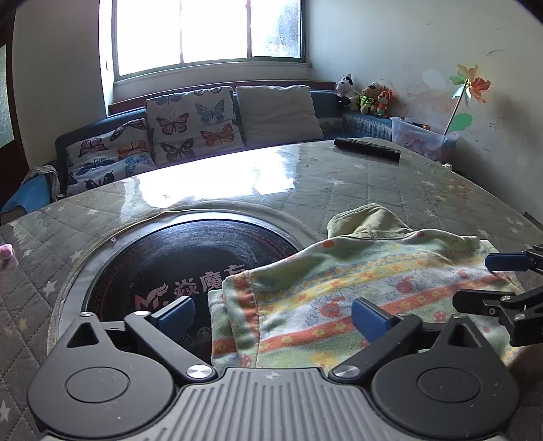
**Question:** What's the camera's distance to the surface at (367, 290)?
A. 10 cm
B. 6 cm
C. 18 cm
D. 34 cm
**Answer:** C

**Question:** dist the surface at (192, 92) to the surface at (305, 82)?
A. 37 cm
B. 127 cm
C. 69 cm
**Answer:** B

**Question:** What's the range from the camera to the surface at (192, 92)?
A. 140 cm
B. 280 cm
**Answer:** A

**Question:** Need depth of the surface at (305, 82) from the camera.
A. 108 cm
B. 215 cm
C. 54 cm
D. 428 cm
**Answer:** B

